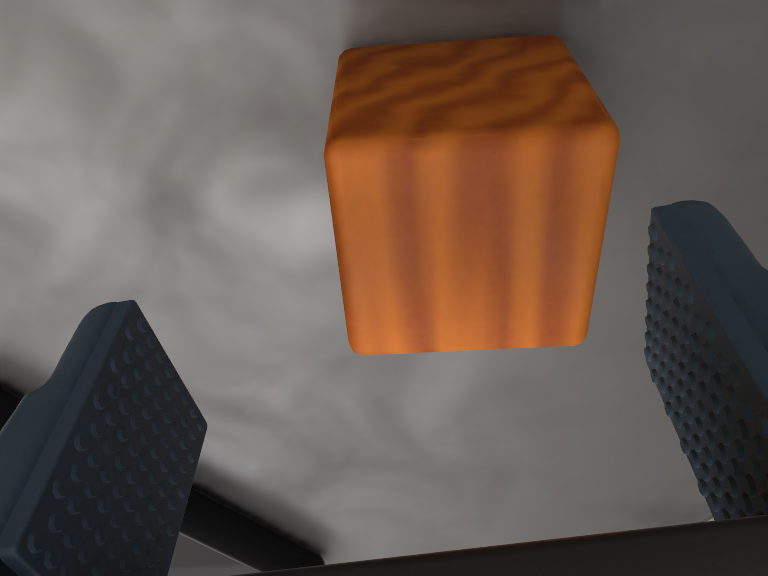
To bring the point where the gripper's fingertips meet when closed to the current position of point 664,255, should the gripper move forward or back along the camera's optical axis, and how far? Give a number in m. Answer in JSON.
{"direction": "back", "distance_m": 0.024}

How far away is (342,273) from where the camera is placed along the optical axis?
15.2cm

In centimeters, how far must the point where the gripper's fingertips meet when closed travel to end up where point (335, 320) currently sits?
10.9

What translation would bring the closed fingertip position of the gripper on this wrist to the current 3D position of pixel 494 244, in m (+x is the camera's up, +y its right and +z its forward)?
(0.018, 0.021, 0.014)

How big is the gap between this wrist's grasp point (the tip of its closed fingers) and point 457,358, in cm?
12.3

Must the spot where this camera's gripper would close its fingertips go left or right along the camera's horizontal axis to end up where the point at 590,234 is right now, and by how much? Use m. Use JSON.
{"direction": "right", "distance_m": 0.042}

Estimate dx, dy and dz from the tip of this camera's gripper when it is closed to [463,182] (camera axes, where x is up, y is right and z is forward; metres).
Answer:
(0.030, 0.013, 0.004)

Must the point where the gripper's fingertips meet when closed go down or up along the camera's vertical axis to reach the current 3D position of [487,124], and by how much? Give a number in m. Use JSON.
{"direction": "up", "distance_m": 0.041}

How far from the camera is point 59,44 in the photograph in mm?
177

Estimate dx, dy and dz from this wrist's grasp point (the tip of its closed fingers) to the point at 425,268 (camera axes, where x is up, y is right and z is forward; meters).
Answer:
(0.013, 0.006, 0.018)

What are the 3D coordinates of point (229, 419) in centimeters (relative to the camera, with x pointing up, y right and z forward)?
(-5.4, -6.3, 27.2)

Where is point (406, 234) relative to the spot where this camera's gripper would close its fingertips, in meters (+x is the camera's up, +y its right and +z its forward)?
(0.020, 0.002, 0.012)

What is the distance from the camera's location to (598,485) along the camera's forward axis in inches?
11.80

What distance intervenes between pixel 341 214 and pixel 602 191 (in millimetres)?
54

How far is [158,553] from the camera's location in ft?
0.39

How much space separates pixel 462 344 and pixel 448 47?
0.08 meters

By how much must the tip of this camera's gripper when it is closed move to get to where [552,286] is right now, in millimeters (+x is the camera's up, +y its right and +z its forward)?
(9, 36, 21)

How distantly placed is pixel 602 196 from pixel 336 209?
56 mm

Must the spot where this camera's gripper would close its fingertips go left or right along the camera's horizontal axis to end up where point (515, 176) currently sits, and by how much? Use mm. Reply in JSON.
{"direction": "right", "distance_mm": 24}

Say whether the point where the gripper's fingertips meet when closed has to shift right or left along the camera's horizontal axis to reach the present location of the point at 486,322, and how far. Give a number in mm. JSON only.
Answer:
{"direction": "right", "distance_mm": 22}
